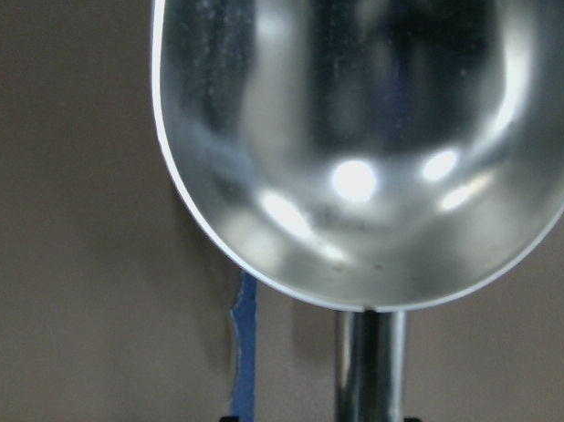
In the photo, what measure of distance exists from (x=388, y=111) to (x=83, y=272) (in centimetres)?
11.7

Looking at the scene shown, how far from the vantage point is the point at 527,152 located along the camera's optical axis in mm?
112

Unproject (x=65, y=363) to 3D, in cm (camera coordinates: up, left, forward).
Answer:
(-5.9, 8.3, 16.2)

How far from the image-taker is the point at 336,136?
0.13 meters

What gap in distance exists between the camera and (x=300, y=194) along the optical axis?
0.12 m

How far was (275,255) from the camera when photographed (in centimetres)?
10.5

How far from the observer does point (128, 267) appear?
0.15m

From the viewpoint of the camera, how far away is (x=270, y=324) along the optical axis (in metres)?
0.16

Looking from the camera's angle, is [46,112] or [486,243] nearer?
[486,243]

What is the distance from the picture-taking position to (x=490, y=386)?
0.573ft

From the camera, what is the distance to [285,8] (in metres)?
0.11

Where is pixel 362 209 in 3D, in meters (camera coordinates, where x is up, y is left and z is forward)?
(0.001, -0.024, 0.127)

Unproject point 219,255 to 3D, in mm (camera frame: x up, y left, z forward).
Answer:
(-16, 22, 149)

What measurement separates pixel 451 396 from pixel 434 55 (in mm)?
137

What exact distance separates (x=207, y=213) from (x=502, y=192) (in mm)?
78

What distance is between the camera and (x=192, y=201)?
9.8cm

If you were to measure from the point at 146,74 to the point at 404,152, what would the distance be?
3.22 inches

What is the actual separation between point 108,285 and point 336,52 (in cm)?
11.1

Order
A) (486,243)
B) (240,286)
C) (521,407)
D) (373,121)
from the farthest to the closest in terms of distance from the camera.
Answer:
(521,407), (240,286), (373,121), (486,243)

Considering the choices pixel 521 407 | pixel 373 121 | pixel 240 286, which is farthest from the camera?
pixel 521 407

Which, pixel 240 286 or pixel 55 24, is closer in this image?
pixel 55 24

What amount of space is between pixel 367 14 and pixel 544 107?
0.178ft

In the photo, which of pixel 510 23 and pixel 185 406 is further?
pixel 185 406
